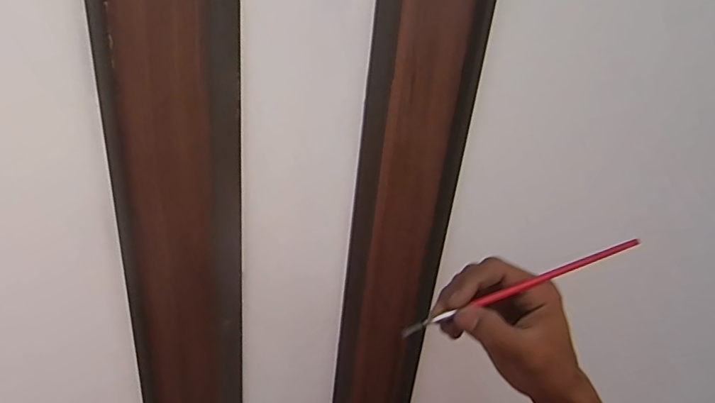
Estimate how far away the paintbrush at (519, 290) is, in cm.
35.2
